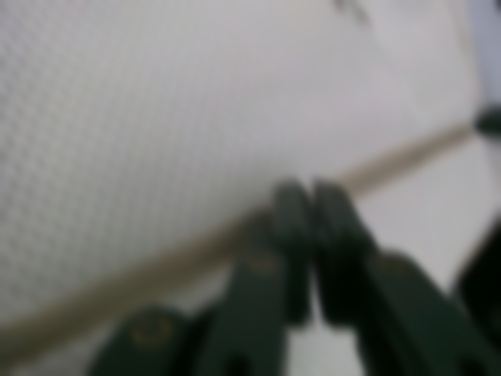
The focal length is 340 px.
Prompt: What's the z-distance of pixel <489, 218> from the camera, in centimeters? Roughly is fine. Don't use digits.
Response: Twenty-eight centimetres

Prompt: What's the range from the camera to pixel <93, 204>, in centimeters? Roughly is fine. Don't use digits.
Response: Ten centimetres

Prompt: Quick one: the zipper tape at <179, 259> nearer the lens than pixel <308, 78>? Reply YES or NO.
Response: YES

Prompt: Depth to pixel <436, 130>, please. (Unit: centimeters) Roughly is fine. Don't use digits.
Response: Twenty-four centimetres

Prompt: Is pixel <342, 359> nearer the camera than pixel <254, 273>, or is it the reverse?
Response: Pixel <254, 273>

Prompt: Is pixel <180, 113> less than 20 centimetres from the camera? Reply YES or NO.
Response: YES

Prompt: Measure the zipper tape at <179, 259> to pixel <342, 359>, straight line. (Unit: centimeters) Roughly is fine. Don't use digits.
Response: Eight centimetres

